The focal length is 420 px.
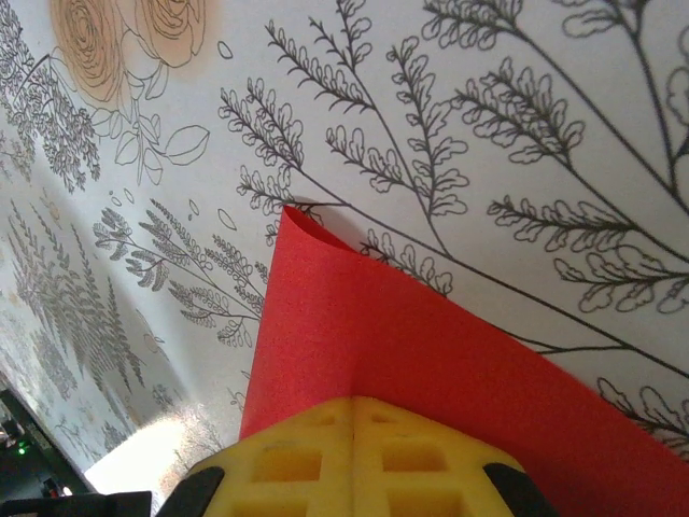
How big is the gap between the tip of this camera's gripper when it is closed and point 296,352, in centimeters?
1.9

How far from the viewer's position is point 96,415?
243 mm

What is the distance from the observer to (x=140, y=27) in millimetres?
98

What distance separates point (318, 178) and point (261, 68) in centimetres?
2.3

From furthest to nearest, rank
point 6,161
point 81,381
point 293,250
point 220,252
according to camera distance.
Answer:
point 81,381 → point 6,161 → point 220,252 → point 293,250

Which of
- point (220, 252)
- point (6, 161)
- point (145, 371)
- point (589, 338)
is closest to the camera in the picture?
point (589, 338)

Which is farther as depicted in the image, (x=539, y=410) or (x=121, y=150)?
(x=121, y=150)

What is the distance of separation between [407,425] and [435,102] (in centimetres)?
5.4

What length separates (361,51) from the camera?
0.214 feet

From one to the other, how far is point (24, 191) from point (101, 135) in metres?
0.098

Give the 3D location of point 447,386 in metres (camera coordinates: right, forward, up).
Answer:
(0.017, 0.073, -0.022)

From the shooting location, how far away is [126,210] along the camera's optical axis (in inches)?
5.22

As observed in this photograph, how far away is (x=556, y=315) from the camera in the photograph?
6.0 cm

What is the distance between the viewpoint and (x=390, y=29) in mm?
61

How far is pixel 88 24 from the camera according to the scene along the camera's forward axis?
0.364ft

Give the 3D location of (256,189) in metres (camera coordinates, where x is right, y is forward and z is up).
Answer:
(-0.020, 0.091, 0.015)

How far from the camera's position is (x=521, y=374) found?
65mm

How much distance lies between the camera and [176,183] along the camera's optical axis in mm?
110

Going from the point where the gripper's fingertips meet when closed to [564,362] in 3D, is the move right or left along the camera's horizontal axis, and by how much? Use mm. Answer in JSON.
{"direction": "right", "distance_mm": 31}

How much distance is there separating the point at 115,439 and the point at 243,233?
203mm

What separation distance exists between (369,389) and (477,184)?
0.046 metres

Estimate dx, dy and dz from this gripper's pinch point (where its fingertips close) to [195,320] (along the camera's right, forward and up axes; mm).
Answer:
(-48, 35, 17)

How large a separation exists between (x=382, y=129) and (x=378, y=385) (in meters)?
0.048

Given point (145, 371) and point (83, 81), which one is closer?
point (83, 81)

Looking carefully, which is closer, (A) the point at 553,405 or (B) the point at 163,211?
(A) the point at 553,405

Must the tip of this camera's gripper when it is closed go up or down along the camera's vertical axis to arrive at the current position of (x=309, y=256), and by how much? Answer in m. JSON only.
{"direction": "up", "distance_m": 0.036}

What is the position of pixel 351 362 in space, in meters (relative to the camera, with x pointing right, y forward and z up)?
(0.001, 0.085, -0.021)
